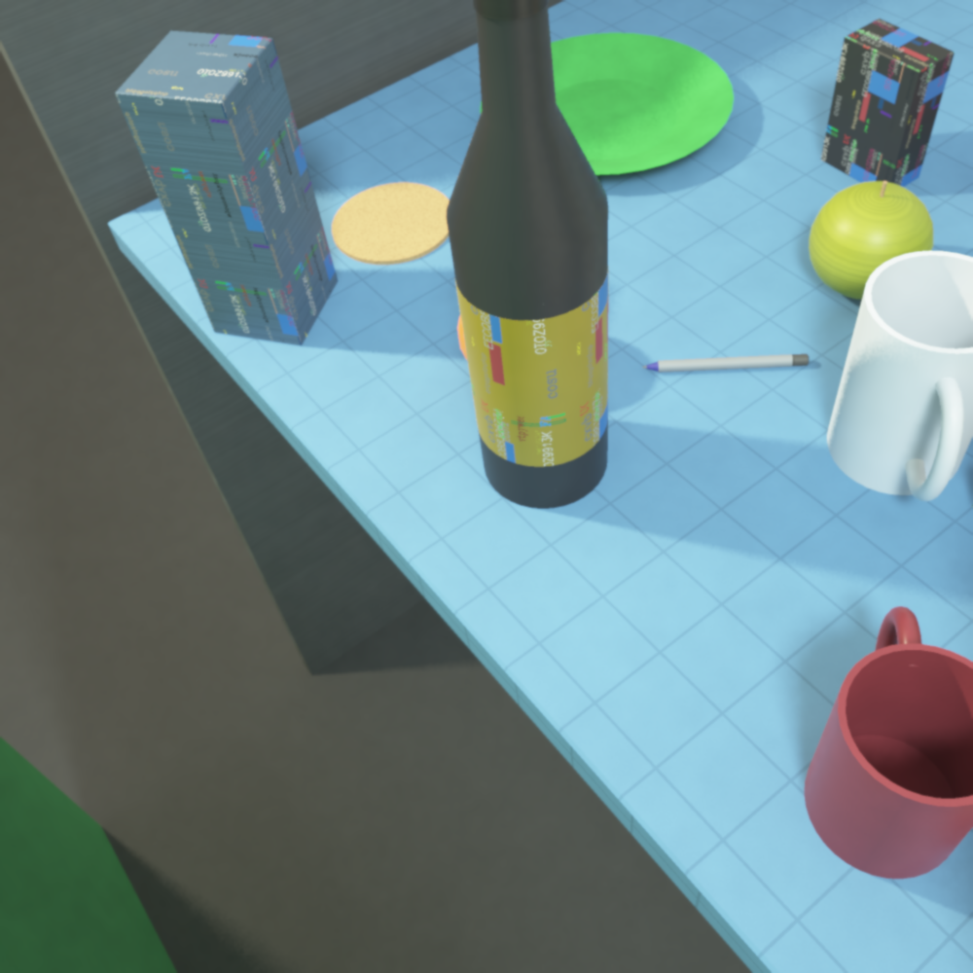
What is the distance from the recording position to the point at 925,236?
0.633 meters

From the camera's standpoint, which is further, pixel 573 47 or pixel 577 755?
pixel 573 47

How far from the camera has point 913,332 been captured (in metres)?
0.578

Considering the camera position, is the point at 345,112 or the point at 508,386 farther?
the point at 345,112

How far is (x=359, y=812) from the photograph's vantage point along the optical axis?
131.4 cm

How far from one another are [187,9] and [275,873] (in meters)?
0.989

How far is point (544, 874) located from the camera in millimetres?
1245

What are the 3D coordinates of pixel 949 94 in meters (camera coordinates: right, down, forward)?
(0.370, -0.313, 0.812)

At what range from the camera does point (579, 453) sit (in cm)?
56.7

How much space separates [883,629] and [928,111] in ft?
1.358

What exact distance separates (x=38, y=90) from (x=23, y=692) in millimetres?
1001

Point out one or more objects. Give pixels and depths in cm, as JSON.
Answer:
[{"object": "box", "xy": [884, 103], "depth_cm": 69.9}, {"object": "plate", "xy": [637, 98], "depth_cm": 84.2}]

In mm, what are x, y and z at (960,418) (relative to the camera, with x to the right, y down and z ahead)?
(230, -33, 492)

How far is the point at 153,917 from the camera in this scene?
4.125 ft

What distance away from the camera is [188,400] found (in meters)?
0.998

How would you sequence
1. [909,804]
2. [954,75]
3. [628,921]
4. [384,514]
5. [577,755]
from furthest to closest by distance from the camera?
1. [628,921]
2. [954,75]
3. [384,514]
4. [577,755]
5. [909,804]

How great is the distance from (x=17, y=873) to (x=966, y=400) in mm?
817

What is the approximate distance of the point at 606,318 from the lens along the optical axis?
0.516 meters
